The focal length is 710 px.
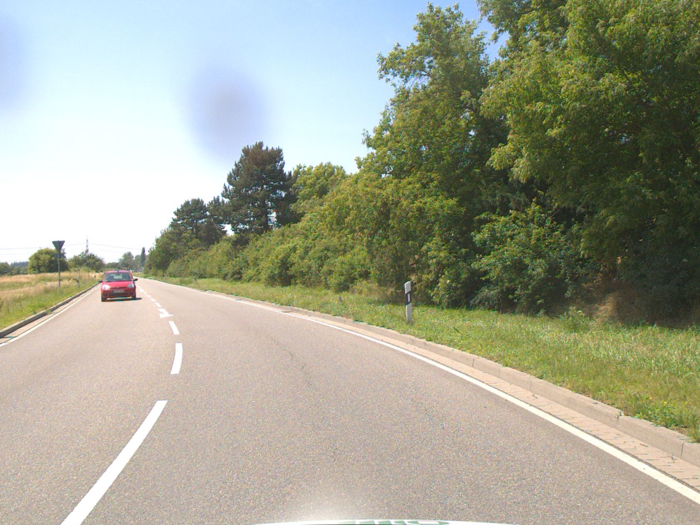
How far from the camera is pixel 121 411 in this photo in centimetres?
776

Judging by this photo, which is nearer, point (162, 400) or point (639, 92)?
point (162, 400)

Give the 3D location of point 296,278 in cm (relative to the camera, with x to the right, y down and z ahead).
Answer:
(-329, 90, 4354)

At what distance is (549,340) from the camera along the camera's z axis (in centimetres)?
1183

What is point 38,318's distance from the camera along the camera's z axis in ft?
79.0

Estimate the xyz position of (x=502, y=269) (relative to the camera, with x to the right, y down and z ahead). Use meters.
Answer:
(4.44, 0.19, 20.52)

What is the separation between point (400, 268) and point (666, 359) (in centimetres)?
1832

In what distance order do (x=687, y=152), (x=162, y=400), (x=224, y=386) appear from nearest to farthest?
1. (x=162, y=400)
2. (x=224, y=386)
3. (x=687, y=152)

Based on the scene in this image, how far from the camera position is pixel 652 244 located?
1564 centimetres

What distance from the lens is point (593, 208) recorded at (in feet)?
60.4

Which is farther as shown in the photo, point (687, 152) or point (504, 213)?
point (504, 213)

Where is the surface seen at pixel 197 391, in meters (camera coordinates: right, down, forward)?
(-1.88, 1.52, 8.76)

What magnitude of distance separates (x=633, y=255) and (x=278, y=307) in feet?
43.9

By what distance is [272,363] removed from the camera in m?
11.2

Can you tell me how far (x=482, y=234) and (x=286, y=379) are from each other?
11629 mm

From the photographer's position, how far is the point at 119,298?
35.6m

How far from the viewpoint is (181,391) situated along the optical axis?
875 cm

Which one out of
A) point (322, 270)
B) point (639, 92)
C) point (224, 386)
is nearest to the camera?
point (224, 386)

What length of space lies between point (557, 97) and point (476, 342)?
19.0 ft

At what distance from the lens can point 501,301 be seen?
68.3ft

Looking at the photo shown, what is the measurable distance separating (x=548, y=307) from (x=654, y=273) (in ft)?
12.5

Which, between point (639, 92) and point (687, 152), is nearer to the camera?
point (639, 92)

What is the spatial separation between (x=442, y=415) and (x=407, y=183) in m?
18.1
